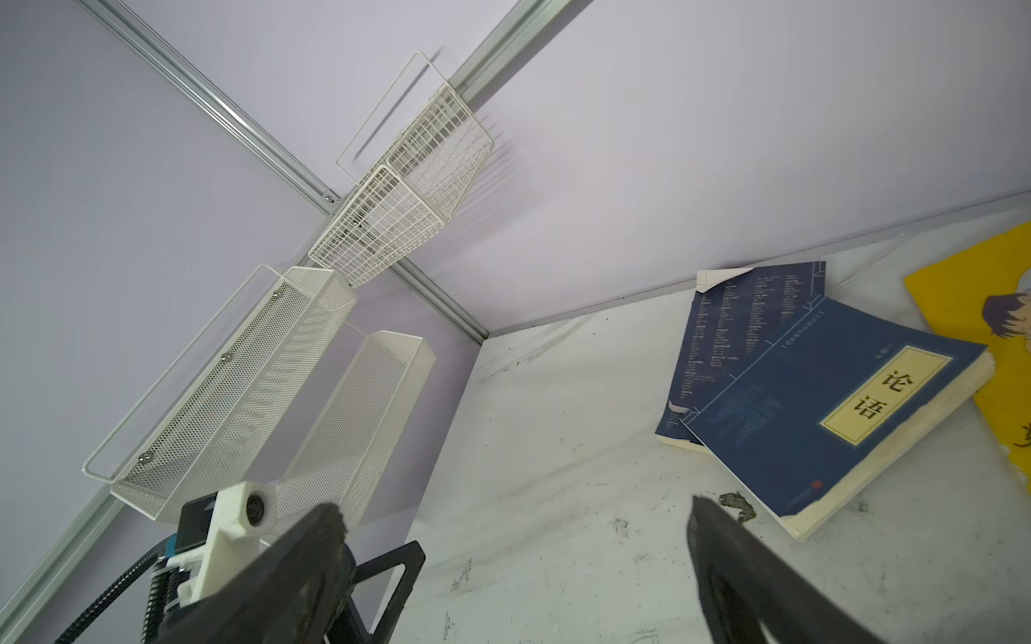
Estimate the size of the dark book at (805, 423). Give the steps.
Real span: about 18.5 cm
Endpoints: (741, 481), (911, 329)
Span in pixels = sqrt((911 - 741)^2 + (481 - 329)^2) = 228 px
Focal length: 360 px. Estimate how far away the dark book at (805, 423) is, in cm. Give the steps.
Depth = focal length * real span / span in pixels = 360 * 18.5 / 228 = 29.2 cm
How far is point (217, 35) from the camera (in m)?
0.506
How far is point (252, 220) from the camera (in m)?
0.597
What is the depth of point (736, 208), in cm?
45.5
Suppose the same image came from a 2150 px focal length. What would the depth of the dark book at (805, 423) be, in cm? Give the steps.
Depth = focal length * real span / span in pixels = 2150 * 18.5 / 228 = 174.5 cm
